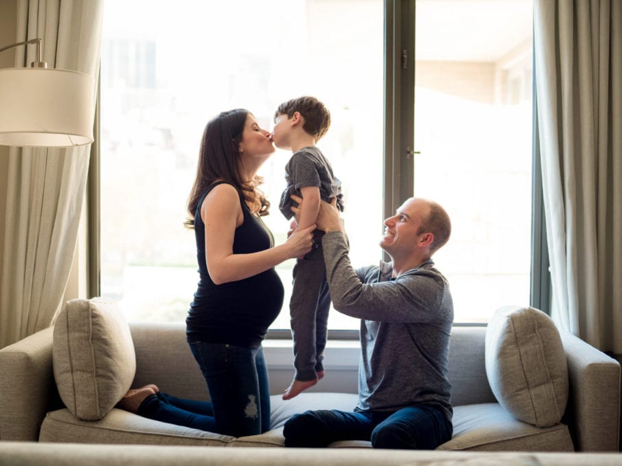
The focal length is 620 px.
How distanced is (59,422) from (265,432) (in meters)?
0.76

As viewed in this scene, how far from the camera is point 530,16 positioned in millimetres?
3183

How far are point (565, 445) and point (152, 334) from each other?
5.78ft

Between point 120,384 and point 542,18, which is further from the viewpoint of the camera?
point 542,18

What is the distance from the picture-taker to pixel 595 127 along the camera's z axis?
9.58 ft

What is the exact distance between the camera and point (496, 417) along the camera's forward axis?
2.41 m

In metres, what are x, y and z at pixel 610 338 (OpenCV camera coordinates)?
(1.43, 0.50, 2.97)

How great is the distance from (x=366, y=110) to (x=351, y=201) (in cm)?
47

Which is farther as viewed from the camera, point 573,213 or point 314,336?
point 573,213

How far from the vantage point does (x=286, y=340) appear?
3189 mm

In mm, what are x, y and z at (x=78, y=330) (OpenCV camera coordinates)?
(-881, 369, 2354)

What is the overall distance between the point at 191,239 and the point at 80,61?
101 cm

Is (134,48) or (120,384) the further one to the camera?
(134,48)

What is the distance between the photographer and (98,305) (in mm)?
2455

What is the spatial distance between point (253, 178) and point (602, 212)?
165 centimetres

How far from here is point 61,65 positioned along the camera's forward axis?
9.42 ft

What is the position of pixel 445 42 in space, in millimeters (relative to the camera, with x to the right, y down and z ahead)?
(681, -969, 3165)

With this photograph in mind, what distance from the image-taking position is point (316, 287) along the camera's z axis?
224 centimetres

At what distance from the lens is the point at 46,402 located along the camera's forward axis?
2398 mm

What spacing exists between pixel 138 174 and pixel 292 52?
1.02 metres

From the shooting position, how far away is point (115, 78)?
125 inches
